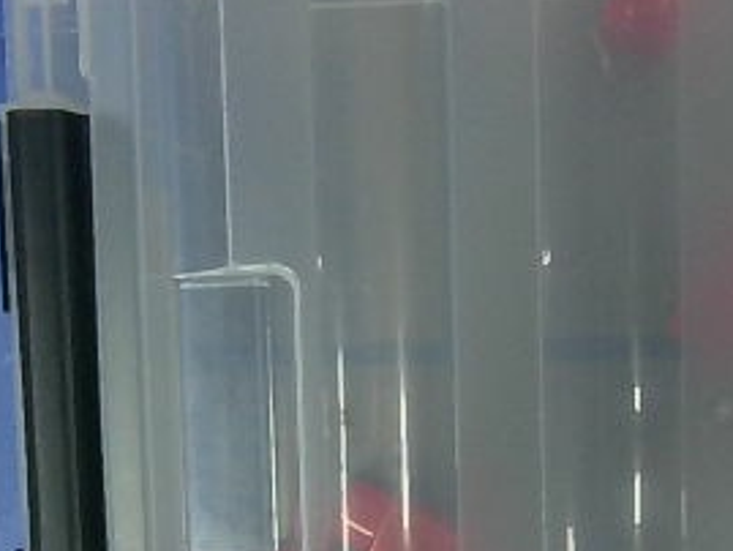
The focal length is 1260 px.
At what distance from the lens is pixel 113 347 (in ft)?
1.12

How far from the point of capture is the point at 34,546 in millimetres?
336

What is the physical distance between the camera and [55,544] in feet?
1.10

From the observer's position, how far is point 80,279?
1.104 feet

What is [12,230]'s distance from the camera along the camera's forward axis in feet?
1.11

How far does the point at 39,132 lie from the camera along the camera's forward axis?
33.2cm

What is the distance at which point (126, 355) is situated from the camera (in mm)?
343

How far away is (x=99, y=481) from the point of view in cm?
33.9
